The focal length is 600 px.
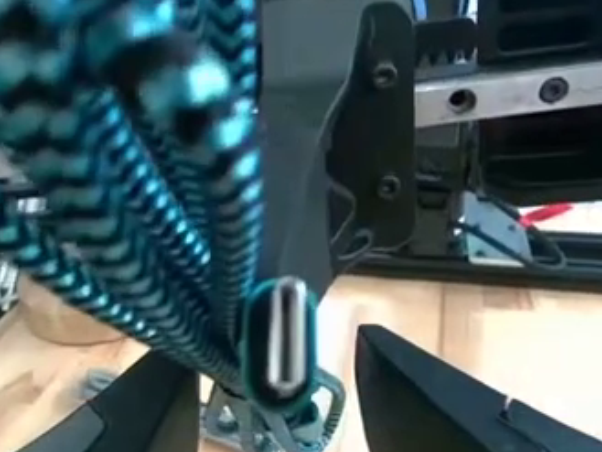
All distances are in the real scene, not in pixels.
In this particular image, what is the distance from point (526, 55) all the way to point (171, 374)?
0.115 metres

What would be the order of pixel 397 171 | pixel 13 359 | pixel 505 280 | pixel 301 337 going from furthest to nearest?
1. pixel 505 280
2. pixel 13 359
3. pixel 397 171
4. pixel 301 337

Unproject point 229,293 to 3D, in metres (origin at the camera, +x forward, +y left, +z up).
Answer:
(0.074, 0.009, -0.008)

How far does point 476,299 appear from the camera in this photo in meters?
0.504

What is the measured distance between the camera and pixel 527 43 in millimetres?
148

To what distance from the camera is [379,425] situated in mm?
101

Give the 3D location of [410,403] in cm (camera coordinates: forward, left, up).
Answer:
(8.8, -1.6, -2.6)

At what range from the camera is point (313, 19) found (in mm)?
131

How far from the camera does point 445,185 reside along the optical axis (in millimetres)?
509

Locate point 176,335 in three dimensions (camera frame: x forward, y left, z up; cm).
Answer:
(7.1, 1.5, -1.3)

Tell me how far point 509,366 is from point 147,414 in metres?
0.401

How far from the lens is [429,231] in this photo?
0.527 metres

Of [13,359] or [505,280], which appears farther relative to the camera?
[505,280]

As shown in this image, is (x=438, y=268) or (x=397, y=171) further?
(x=438, y=268)

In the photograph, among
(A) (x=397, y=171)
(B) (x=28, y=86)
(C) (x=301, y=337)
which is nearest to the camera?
(B) (x=28, y=86)

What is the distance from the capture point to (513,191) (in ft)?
0.513

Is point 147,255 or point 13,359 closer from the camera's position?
point 147,255

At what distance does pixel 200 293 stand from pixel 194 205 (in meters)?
0.016

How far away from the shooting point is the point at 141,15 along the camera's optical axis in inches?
1.78

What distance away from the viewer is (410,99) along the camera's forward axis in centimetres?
14.8

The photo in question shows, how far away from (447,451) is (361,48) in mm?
94

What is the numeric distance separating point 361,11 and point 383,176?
1.63 inches
